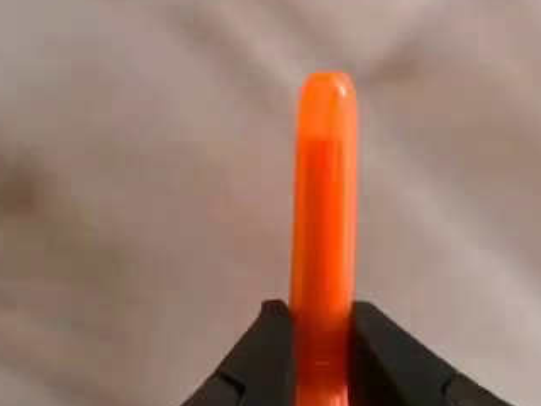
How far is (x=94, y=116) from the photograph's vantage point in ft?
0.38

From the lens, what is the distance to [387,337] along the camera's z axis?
8.6cm

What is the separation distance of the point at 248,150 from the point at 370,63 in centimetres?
3.7

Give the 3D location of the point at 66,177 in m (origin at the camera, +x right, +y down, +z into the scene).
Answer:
(-0.042, -0.005, 0.115)

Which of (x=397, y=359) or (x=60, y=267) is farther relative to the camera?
(x=60, y=267)

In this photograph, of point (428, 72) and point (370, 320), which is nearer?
point (370, 320)

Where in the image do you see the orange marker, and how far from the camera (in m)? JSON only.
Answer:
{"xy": [323, 247], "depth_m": 0.094}

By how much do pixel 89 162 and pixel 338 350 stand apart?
0.211 ft

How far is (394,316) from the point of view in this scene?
147 millimetres

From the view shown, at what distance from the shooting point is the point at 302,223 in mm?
95

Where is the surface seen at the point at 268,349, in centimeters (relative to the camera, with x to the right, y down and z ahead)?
(0.0, 2.2, 8.2)

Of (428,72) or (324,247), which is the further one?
(428,72)

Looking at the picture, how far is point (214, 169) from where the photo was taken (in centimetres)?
12.5

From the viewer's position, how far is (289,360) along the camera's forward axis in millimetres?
79

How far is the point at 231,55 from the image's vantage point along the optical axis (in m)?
0.12

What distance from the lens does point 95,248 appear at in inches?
4.68

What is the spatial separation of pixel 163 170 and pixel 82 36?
0.104 feet
